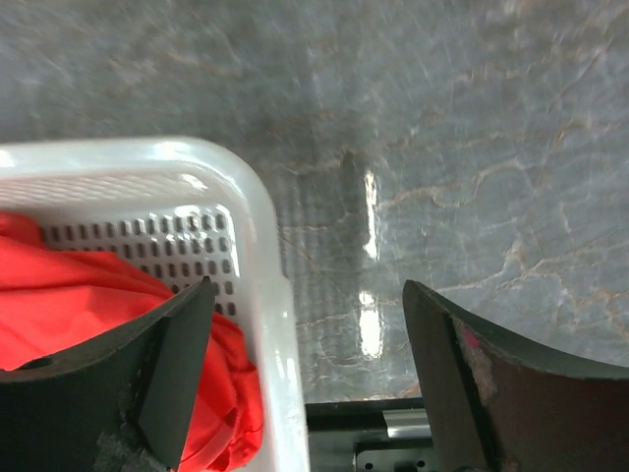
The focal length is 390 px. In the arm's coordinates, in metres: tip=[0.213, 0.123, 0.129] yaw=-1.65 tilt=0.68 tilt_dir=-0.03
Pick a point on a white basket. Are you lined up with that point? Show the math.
White basket: at (178, 206)
Spot straight below the gripper: (315, 235)
Offset right in the picture: about -0.089 m
Offset up in the picture: about 0.021 m
Picture right, in the arm's axes = (cos(yaw), sin(yaw)) = (cos(-1.65), sin(-1.65)) = (-0.079, -0.997)
Picture up, in the arm's axes = (-sin(yaw), cos(yaw)) = (0.997, -0.079)
Move = offset right * picture right + offset up * picture up = -0.089 * (-0.079, -0.997) + 0.021 * (0.997, -0.079) = (0.028, 0.087) m
New position = tip + move = (0.213, 0.123) + (0.028, 0.087) = (0.241, 0.210) m
Distance to move = sqrt(0.028^2 + 0.087^2) = 0.091 m
Lined up (within 0.02 m)? 0.091 >= 0.02, so no
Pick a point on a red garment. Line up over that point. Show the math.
Red garment: at (62, 297)
Spot straight below the gripper: (315, 235)
Offset right in the picture: about -0.138 m
Offset up in the picture: about -0.023 m
Picture right, in the arm's axes = (cos(yaw), sin(yaw)) = (cos(-1.65), sin(-1.65)) = (-0.079, -0.997)
Picture up, in the arm's axes = (-sin(yaw), cos(yaw)) = (0.997, -0.079)
Move = offset right * picture right + offset up * picture up = -0.138 * (-0.079, -0.997) + (-0.023) * (0.997, -0.079) = (-0.012, 0.139) m
New position = tip + move = (0.213, 0.123) + (-0.012, 0.139) = (0.201, 0.262) m
Distance to move = sqrt((-0.012)^2 + 0.139^2) = 0.140 m
Lined up before moving (within 0.02 m)? 0.140 >= 0.02, so no
